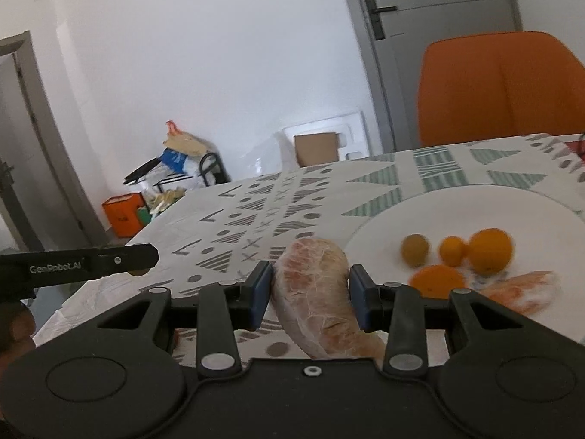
| the white plate depth | 20.4 centimetres |
| estimated width of the green-brown fruit | 2.5 centimetres |
| the peeled pomelo segment camera distance | 11.5 centimetres |
| the green-brown fruit camera range | 25.4 centimetres |
